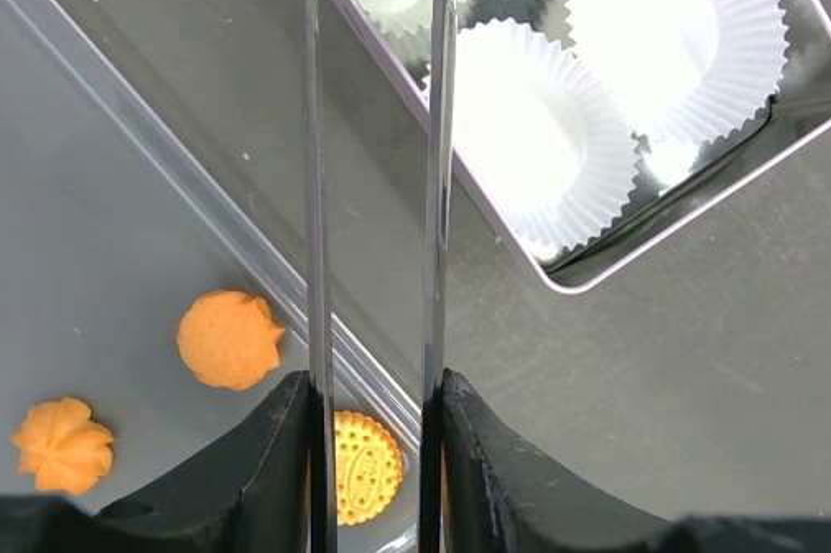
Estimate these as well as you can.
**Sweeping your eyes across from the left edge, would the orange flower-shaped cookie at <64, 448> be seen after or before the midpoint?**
Before.

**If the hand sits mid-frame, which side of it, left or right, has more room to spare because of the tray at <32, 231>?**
Right.

